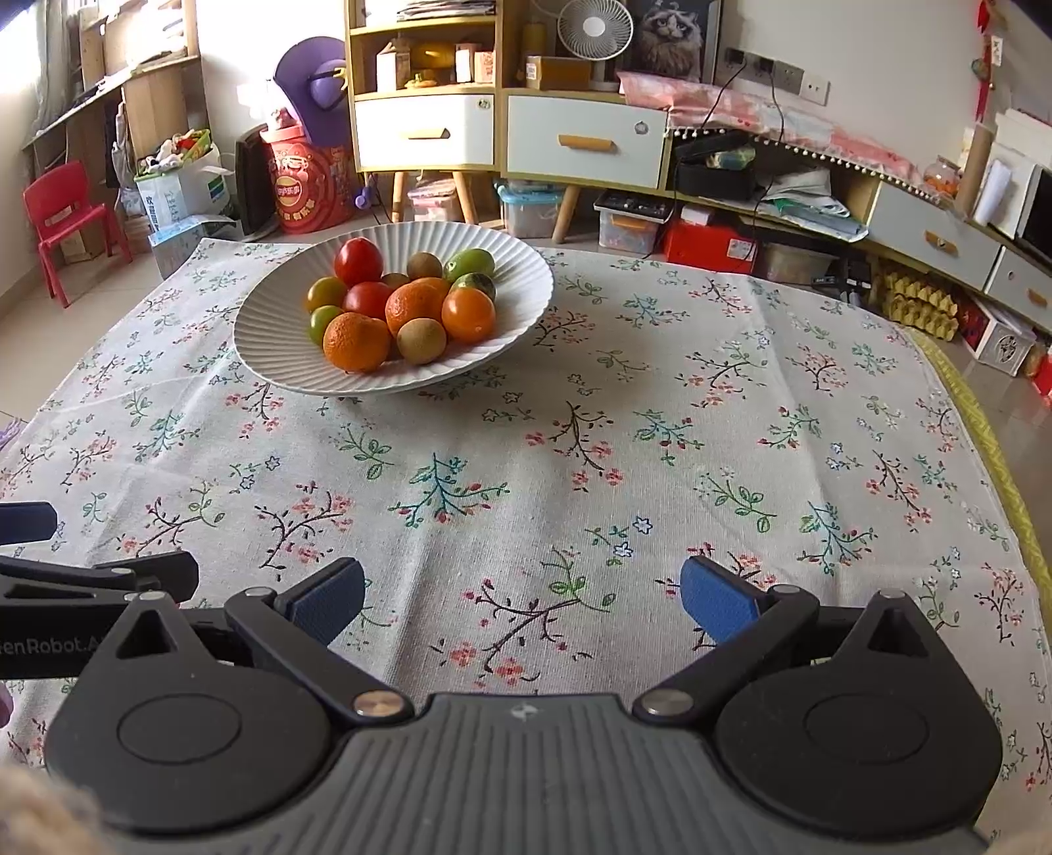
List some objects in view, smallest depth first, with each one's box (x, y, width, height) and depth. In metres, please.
1. orange fruit: [323, 312, 68, 60]; 0.244 m
2. orange fruit: [441, 287, 55, 57]; 0.261 m
3. orange fruit: [385, 280, 59, 55]; 0.271 m
4. white plate: [233, 222, 320, 174]; 0.275 m
5. green fruit: [308, 305, 35, 42]; 0.278 m
6. green fruit: [452, 273, 44, 29]; 0.286 m
7. red tomato: [343, 281, 50, 39]; 0.291 m
8. red tomato: [333, 237, 50, 49]; 0.302 m
9. green fruit: [444, 249, 51, 33]; 0.310 m
10. brown kiwi: [406, 251, 37, 29]; 0.323 m
11. yellow egg carton: [883, 291, 76, 50]; 1.003 m
12. red box: [663, 205, 94, 69]; 1.059 m
13. clear plastic storage box: [498, 185, 64, 54]; 1.147 m
14. red bucket: [260, 124, 98, 109]; 1.169 m

